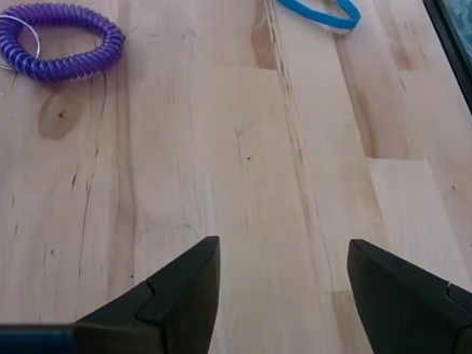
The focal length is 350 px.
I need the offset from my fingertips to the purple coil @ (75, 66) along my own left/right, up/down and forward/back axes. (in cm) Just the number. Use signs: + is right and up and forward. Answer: (-9.1, 5.7, 7.2)
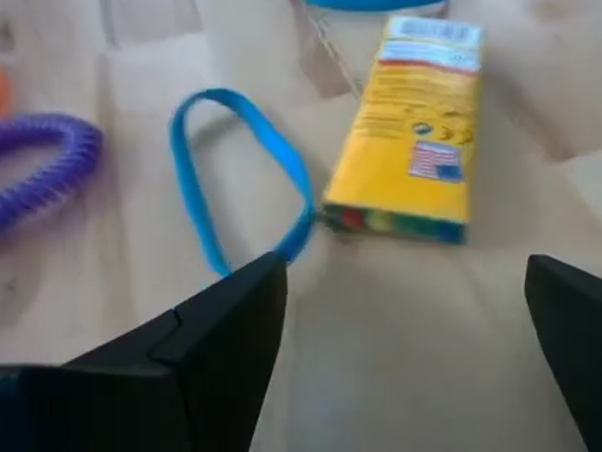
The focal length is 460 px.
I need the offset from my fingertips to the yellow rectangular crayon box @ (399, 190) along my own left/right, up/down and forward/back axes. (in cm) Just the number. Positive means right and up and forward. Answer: (-0.2, 1.9, 1.4)
